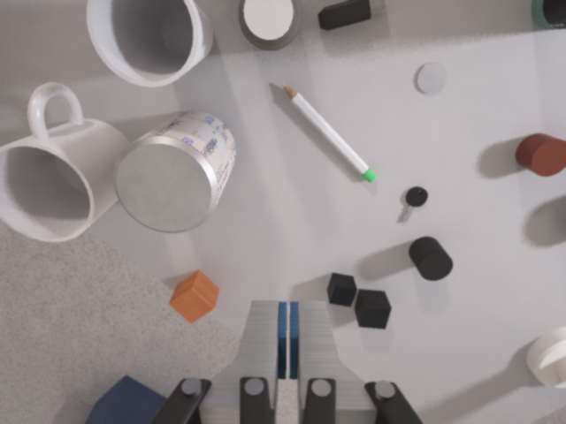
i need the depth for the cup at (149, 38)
0.279 metres
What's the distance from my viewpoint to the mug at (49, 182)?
0.335 metres
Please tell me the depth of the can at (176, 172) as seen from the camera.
0.241 metres
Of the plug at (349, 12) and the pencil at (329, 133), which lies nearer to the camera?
The plug
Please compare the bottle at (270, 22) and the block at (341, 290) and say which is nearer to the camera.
The bottle
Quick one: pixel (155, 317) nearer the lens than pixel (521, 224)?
Nope
